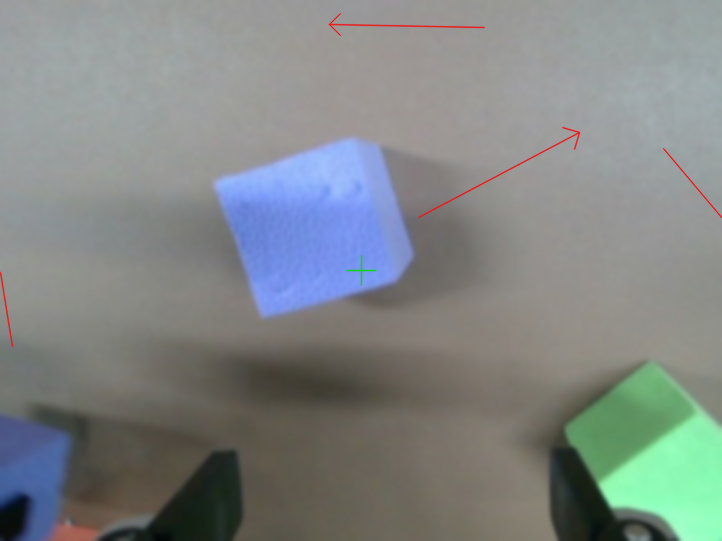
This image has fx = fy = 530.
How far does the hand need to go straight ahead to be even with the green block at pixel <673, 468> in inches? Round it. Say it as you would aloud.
two inches

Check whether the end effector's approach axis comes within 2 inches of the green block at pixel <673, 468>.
no

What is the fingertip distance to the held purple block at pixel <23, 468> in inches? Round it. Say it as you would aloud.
seven inches

